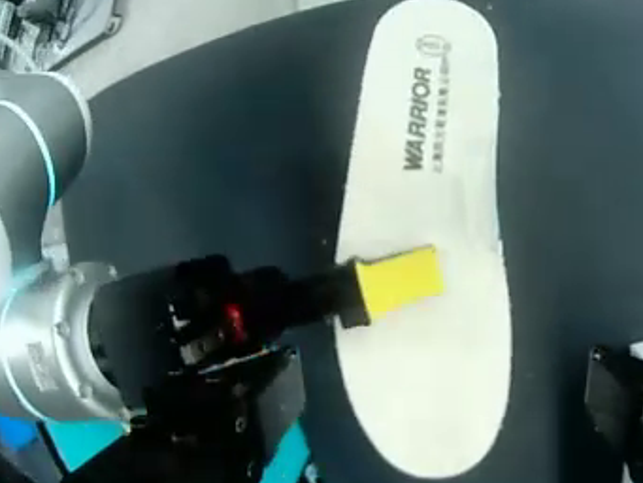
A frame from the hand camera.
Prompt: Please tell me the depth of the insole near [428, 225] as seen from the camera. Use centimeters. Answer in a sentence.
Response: I'd say 17.4 centimetres.

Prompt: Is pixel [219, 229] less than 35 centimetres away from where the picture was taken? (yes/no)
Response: no

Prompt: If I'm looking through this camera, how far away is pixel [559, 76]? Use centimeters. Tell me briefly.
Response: Roughly 28.8 centimetres from the viewpoint.

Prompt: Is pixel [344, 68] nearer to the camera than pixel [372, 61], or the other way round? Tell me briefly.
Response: Pixel [372, 61].

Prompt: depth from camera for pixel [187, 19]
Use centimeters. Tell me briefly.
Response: 125.5 centimetres from the camera.

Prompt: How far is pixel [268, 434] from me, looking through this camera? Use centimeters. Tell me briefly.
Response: Roughly 8.9 centimetres.

